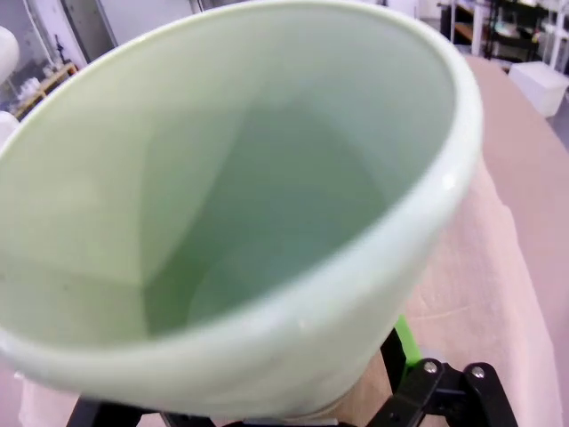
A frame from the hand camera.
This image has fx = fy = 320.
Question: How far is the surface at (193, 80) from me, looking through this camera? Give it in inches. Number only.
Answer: 4.1

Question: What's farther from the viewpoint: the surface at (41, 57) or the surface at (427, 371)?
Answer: surface at (41, 57)

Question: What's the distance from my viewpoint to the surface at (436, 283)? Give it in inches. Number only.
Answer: 6.8

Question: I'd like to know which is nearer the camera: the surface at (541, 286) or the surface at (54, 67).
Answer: surface at (541, 286)

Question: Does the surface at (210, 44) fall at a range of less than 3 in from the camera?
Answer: No

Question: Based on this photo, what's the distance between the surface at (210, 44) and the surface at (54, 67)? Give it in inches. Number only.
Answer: 133.5

